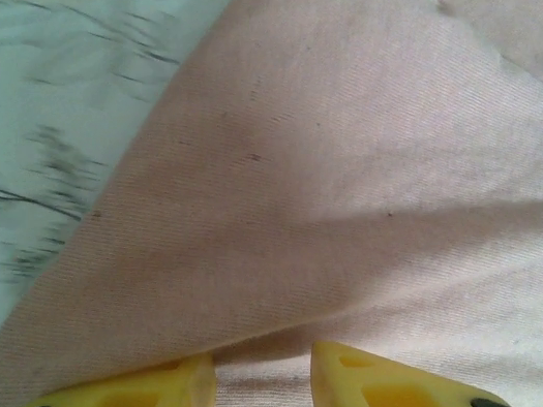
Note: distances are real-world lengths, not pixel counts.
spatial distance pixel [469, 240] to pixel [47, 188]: 109 millimeters
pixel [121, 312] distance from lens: 83 millimeters
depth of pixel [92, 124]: 83 millimeters
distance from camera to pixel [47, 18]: 80 millimeters
